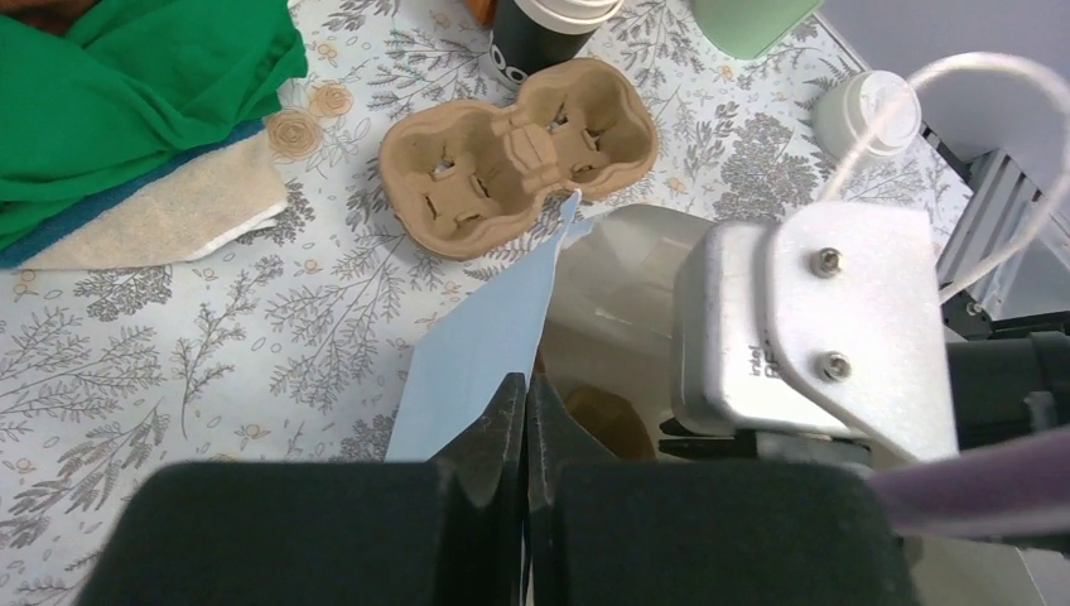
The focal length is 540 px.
Relative to the camera, the brown pulp tray at (x=477, y=158) sits at a depth of 42 centimetres.
A gripper closing on the beige napkin at (x=217, y=201) needs an opening of about 5 centimetres.
The green cloth at (x=131, y=91) and the brown pulp tray at (x=477, y=158) sit about 22 centimetres from each other.
